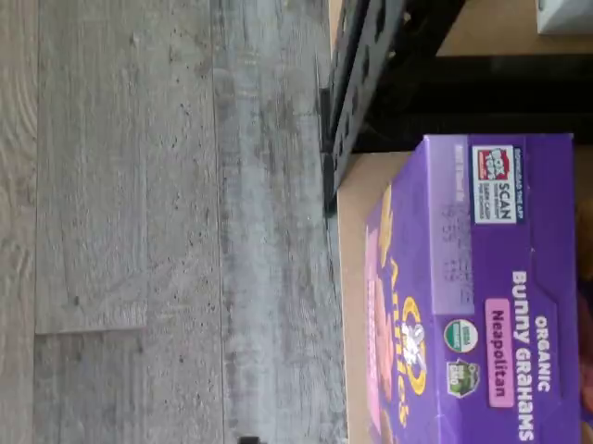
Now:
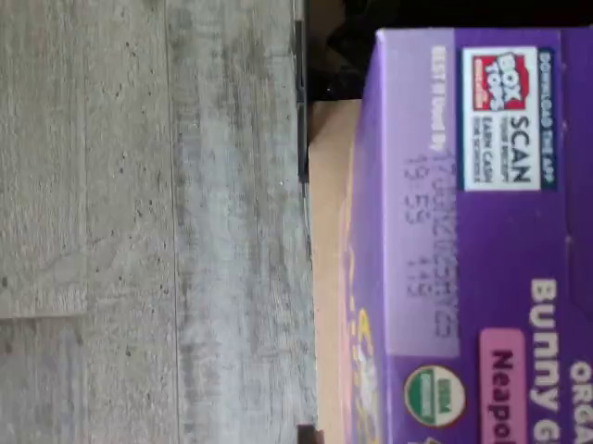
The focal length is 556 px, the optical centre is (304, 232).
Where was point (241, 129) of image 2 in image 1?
[275, 174]
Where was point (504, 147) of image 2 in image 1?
[496, 199]
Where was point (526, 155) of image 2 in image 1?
[508, 204]
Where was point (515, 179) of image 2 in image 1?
[502, 217]
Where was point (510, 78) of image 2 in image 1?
[498, 162]
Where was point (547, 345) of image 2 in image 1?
[522, 307]
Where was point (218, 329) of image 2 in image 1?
[256, 340]
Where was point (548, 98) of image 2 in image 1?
[519, 173]
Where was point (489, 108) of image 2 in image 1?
[487, 178]
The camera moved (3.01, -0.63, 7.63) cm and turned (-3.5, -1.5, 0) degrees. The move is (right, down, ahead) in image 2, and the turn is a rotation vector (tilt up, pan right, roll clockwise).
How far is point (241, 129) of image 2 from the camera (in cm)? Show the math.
In image 1: (275, 174)
Lens distortion: small
Without the rotation = (275, 174) rotated by (3.5, 1.5, 0) degrees = (289, 139)
Disparity in x = 289 - 241 = 48 px
Pixels from centre = 289 - 304 = -15 px
Depth = (focal length · move right - pixels from centre · move ahead) / disparity = (556 · 3.01 - (-15) · 7.63) / 48 = (1673.56 - (-114.45)) / 48 = 1788.01 / 48 = 37.3 cm
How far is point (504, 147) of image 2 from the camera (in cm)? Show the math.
In image 1: (496, 199)
Lens distortion: small
Without the rotation = (496, 199) rotated by (3.5, 1.5, 0) degrees = (514, 164)
Disparity in y = 164 - 147 = 17 px
Pixels from centre = 164 - 232 = -68 px
Depth = (focal length · move down - pixels from centre · move ahead) / disparity = (556 · (-0.63) - (-68) · 7.63) / 17 = (-350.28 - (-518.84)) / 17 = 168.56 / 17 = 9.9 cm
